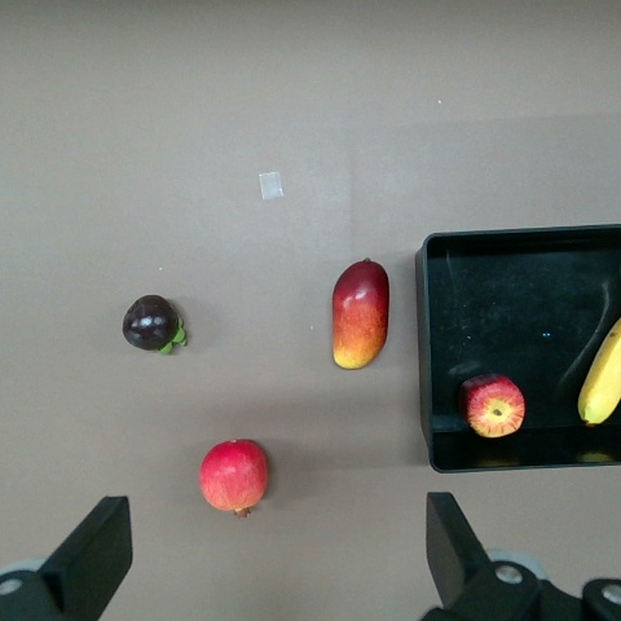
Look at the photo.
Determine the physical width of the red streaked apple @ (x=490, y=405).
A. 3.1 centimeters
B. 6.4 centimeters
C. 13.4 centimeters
B

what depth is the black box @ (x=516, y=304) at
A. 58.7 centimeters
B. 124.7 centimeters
A

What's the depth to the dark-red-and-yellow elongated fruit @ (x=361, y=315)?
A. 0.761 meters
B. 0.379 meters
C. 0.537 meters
C

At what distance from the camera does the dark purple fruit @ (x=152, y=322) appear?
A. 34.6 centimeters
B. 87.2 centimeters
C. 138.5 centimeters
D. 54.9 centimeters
D

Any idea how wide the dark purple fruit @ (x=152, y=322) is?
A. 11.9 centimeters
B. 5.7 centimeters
B

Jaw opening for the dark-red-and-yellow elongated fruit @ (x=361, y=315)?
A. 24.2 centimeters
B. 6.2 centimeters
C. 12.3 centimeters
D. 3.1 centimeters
B

